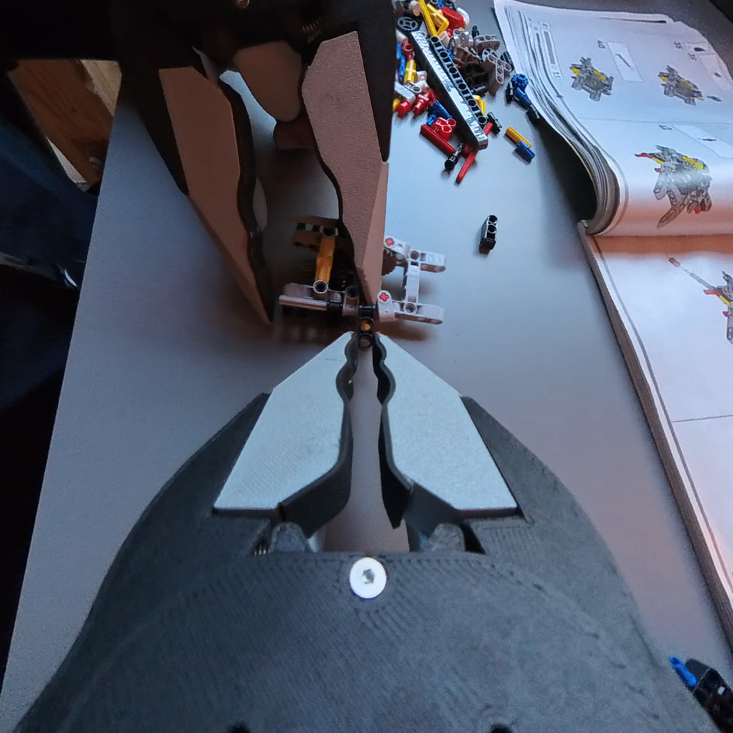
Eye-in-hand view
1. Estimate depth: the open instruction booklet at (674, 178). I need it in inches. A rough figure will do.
The open instruction booklet at (674, 178) sits about 7 inches away.
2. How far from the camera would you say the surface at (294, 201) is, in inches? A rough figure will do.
8 inches, roughly.
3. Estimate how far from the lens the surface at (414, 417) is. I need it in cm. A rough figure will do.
Approximately 9 centimeters.
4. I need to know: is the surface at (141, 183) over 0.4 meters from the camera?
no
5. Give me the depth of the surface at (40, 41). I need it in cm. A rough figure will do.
That's 23 centimeters.
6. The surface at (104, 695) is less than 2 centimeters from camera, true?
no
